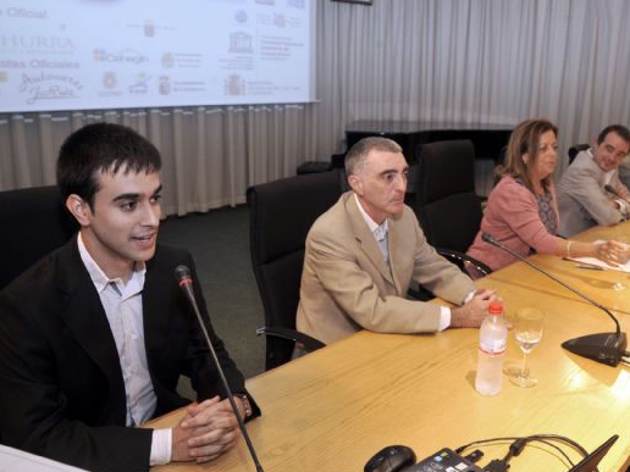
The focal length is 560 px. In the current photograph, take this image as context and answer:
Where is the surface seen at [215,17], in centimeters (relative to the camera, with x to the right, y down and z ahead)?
(-88, -194, 496)

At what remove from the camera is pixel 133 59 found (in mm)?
4551

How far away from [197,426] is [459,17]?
668 centimetres

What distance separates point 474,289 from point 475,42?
18.5 ft

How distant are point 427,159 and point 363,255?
0.99 m

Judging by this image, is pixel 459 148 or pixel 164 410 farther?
pixel 459 148

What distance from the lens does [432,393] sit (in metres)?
1.32

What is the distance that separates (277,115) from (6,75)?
2618 mm

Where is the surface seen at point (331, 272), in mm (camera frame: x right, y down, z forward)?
(53, 116, 1787)

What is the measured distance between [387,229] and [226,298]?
75.8 inches

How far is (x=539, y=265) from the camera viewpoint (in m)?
2.30

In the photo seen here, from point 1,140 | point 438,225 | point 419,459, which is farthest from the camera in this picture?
point 1,140

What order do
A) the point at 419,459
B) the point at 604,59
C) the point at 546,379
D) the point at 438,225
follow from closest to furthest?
the point at 419,459, the point at 546,379, the point at 438,225, the point at 604,59

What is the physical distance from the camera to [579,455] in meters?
1.08

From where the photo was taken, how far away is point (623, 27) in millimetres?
5988

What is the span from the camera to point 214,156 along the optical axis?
18.0 feet

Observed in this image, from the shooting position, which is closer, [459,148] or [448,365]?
[448,365]

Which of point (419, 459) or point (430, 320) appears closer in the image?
point (419, 459)

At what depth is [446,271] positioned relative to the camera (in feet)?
6.70

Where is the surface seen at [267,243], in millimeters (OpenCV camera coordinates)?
(-156, 24, 1875)

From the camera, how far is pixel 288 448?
3.70 ft

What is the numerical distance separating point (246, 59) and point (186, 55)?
2.04 feet

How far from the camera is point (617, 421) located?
1.20 meters
